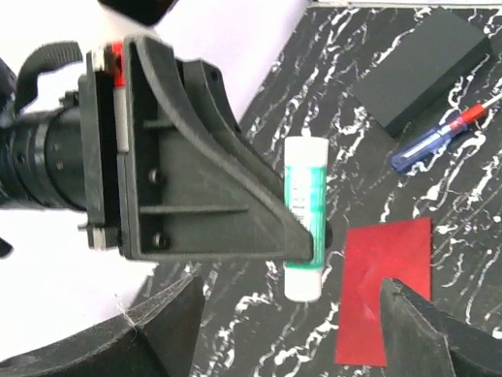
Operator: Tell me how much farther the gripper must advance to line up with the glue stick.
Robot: It's 65 millimetres.
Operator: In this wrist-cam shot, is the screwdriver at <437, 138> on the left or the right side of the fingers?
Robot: That's right.
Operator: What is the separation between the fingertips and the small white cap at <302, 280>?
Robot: 47 millimetres.
